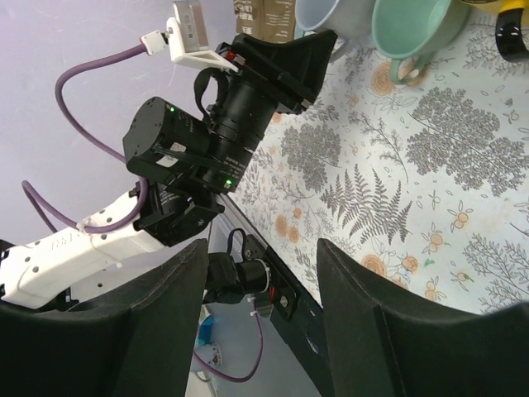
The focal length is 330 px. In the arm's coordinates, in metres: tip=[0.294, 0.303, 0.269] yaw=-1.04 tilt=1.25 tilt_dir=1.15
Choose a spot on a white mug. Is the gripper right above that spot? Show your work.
White mug: pixel (348, 16)
Spot straight below the gripper: (520, 226)
Gap right in the image ≈ -0.116 m
Gap up in the image ≈ 0.215 m
Image right, in the arm's axes = (cos(yaw), sin(yaw)) = (cos(-1.04), sin(-1.04)) = (0.506, -0.862)
Image up, in the arm's axes = (-sin(yaw), cos(yaw)) = (0.862, 0.506)
Move = gap right × image right + gap up × image up = -0.116 × (0.506, -0.862) + 0.215 × (0.862, 0.506) = (0.127, 0.209) m
Goal = tip + move = (0.294, 0.303) + (0.127, 0.209) = (0.421, 0.512) m
Length of the move = √(0.127² + 0.209²) = 0.245 m
Lined up (within 0.02 m)? 0.245 ≥ 0.02, so no
